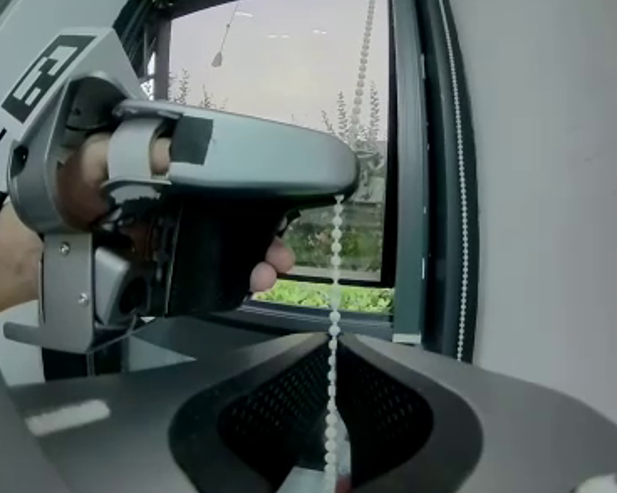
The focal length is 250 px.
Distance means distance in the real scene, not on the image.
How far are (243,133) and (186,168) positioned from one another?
0.080 feet

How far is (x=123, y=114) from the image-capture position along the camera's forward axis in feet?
0.27

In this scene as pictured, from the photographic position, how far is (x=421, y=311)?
0.27 metres

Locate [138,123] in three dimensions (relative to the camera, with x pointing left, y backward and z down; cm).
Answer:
(6.9, -8.5, -4.7)

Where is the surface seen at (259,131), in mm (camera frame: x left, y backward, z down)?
(19, -89, -43)

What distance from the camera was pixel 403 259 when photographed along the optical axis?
0.28 meters

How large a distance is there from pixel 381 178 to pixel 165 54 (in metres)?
0.69

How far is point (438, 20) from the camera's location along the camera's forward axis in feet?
0.78

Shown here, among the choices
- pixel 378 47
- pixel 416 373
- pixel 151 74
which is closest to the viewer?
pixel 416 373

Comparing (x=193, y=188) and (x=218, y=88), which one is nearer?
(x=193, y=188)

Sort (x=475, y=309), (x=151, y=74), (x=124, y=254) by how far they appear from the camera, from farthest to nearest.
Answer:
(x=151, y=74)
(x=475, y=309)
(x=124, y=254)

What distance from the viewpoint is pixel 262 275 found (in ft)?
0.45

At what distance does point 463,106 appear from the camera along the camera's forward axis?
0.23m

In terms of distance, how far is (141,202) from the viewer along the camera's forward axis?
0.10 meters

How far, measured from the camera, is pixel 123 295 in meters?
0.10

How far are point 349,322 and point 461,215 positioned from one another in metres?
0.17

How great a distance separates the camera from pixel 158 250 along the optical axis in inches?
5.09

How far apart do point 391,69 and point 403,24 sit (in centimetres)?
16.0

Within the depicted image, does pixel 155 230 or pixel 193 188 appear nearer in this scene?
pixel 193 188

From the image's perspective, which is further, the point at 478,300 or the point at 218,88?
the point at 218,88

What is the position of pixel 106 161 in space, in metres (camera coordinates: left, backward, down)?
(0.085, -0.089, -0.033)

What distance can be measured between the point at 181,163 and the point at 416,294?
26.5cm

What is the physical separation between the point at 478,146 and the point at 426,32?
0.705ft
